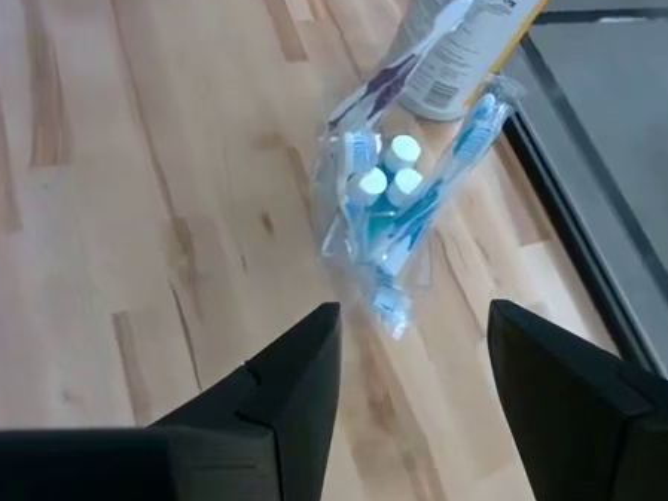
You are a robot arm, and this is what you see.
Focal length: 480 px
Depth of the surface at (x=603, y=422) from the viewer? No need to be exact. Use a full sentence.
In camera coordinates, the surface at (x=603, y=422) has a depth of 6 centimeters.
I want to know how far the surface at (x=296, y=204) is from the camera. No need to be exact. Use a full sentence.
The surface at (x=296, y=204) appears at a camera distance of 42 centimeters.
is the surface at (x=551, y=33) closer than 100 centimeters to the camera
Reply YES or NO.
NO
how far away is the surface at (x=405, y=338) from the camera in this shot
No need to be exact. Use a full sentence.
The range from the camera to the surface at (x=405, y=338) is 40 centimeters.
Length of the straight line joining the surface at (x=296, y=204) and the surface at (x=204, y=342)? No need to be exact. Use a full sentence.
The distance of the surface at (x=296, y=204) from the surface at (x=204, y=342) is about 14 centimeters.
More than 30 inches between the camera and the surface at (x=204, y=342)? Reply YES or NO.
NO
